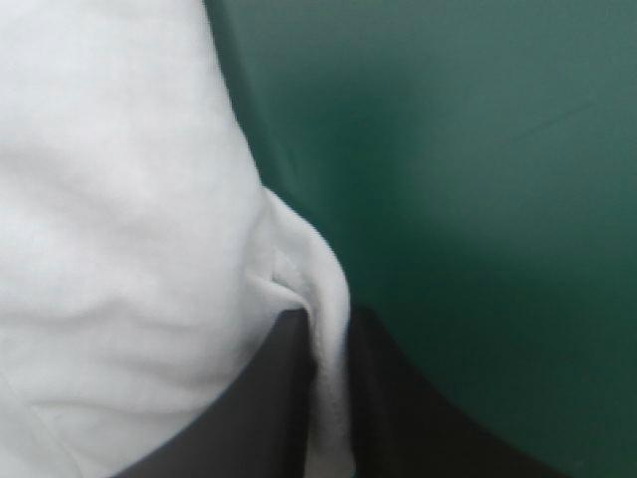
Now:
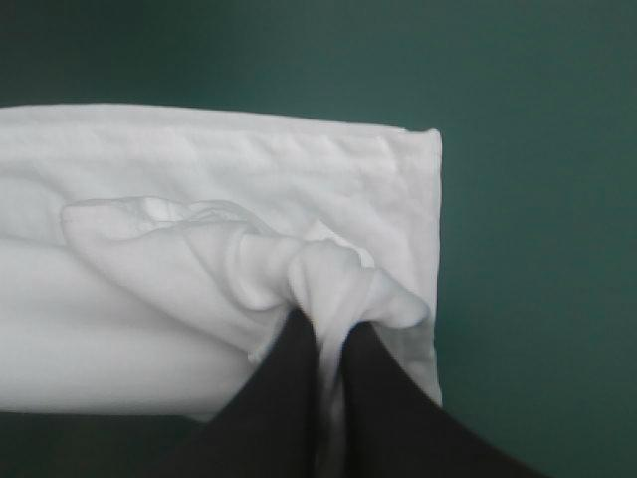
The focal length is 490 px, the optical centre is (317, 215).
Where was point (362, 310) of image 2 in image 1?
moved
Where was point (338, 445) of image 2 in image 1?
on the gripper
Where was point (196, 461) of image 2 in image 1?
on the gripper
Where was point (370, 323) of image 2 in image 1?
on the gripper
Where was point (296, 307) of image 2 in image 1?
moved
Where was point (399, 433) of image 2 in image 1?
on the gripper
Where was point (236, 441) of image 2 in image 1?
on the gripper
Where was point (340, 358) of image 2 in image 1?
on the gripper
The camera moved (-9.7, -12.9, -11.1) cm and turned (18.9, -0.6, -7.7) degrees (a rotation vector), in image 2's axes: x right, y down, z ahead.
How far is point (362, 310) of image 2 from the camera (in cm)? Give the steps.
Same point in image 1: it moved, so can't triangulate
Depth ~ 10.9 cm
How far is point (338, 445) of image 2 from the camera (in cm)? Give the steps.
Same point in image 1: it moves with the camera, so can't triangulate
Depth ~ 10.5 cm
